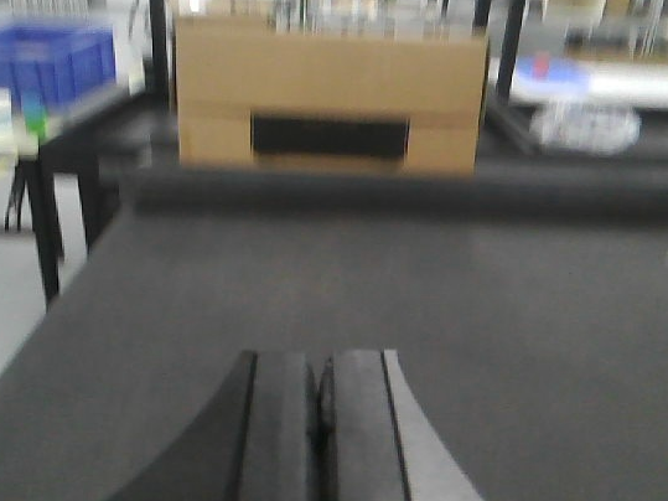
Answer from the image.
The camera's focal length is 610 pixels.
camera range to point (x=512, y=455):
54.8 centimeters
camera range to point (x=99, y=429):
55.1 centimeters
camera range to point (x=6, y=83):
142.6 centimeters
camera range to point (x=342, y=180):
95.2 centimeters
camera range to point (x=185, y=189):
94.7 centimeters
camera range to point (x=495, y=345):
69.1 centimeters
